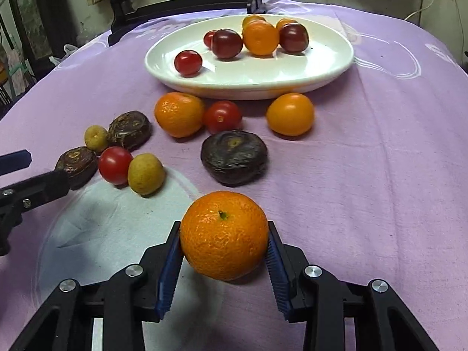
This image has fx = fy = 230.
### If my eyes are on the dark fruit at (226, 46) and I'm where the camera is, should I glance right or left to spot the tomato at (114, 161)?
Left

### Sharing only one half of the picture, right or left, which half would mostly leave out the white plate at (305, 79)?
Left

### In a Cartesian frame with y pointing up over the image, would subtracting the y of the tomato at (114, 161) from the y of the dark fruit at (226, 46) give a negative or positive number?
Positive

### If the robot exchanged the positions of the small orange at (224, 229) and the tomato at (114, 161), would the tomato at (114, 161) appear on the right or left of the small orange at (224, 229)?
Right

